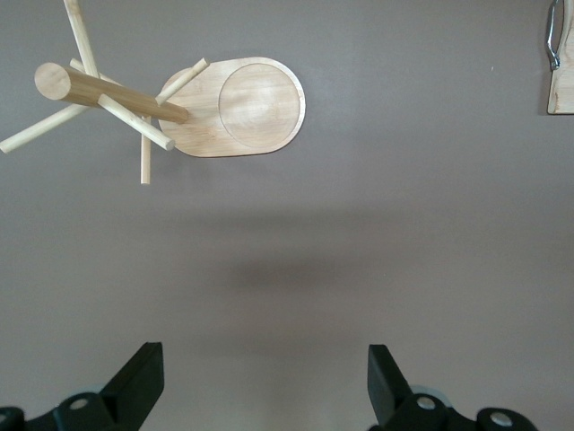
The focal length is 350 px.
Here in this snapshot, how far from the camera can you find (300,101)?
50.2cm

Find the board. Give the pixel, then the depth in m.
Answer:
(560, 85), 0.490 m

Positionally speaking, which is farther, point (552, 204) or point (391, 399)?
point (552, 204)

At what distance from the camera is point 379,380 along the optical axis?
0.425ft

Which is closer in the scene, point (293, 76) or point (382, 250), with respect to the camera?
point (293, 76)

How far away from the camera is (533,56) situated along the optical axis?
49.3 centimetres

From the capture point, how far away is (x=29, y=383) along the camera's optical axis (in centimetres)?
61.0

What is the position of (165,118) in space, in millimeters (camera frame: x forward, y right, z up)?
(423, -152, 123)

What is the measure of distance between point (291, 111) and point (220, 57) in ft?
0.417

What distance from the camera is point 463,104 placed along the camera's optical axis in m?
0.508

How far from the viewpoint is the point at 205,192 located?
0.537 metres

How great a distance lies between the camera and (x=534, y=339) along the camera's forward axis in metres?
0.592

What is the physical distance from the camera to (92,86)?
0.846 feet

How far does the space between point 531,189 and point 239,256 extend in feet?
1.539

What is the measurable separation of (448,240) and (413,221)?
0.066m

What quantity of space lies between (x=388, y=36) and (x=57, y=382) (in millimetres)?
785

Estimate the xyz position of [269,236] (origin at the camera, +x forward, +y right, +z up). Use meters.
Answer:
(0.552, -0.032, -0.027)

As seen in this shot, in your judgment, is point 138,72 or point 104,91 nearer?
point 104,91
